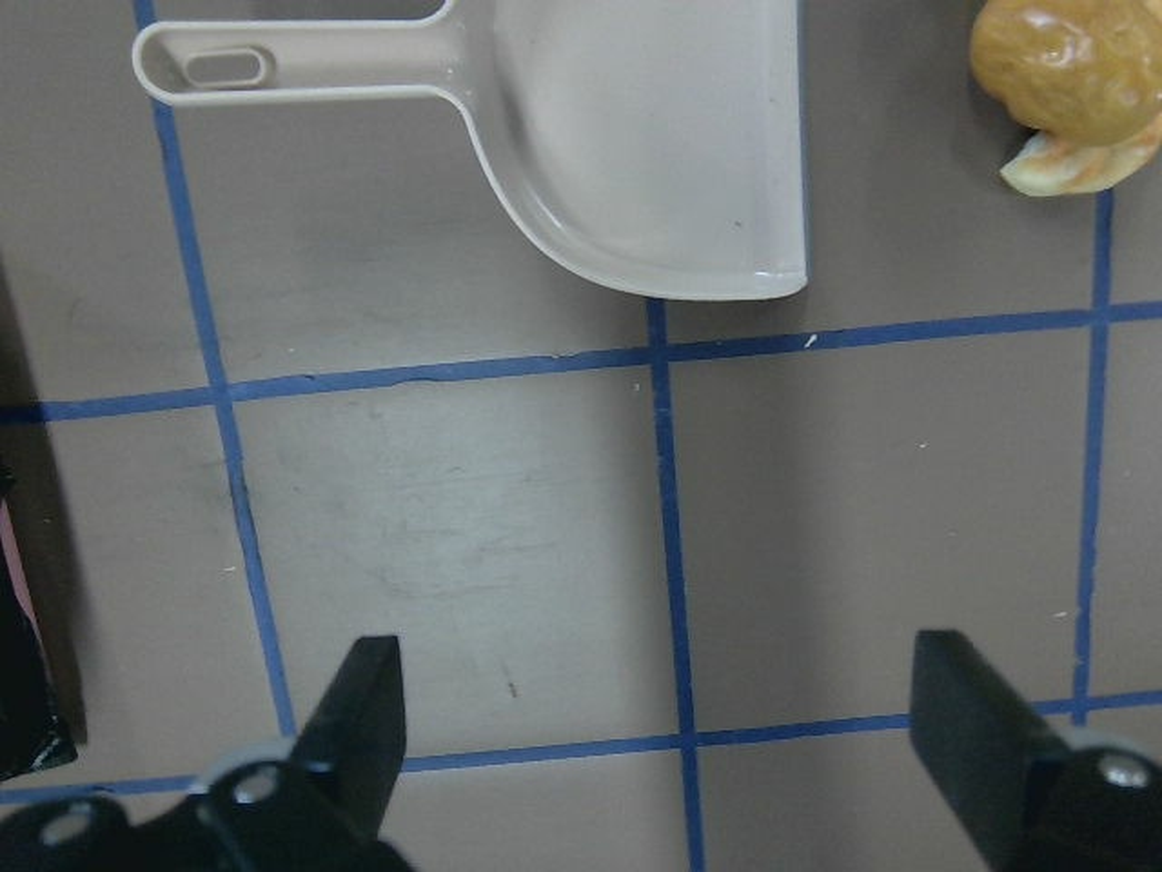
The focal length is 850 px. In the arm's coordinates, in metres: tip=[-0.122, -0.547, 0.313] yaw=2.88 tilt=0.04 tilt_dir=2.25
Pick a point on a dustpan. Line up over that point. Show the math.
Dustpan: pixel (636, 126)
Spot straight below the gripper: (612, 375)
Offset right in the image ≈ 0.013 m
Offset up in the image ≈ 0.128 m
Image right, in the arm's axes = (cos(yaw), sin(yaw)) = (cos(2.88), sin(2.88)) = (-0.966, 0.259)
Image up, in the arm's axes = (-sin(yaw), cos(yaw)) = (-0.259, -0.966)
Move = offset right × image right + offset up × image up = 0.013 × (-0.966, 0.259) + 0.128 × (-0.259, -0.966) = (-0.046, -0.120) m
Target = tip + move = (-0.122, -0.547) + (-0.046, -0.120) = (-0.168, -0.667) m
Length of the move = √((-0.046)² + (-0.120)²) = 0.129 m
Lined up to begin with (within 0.02 m)? 0.129 ≥ 0.02, so no
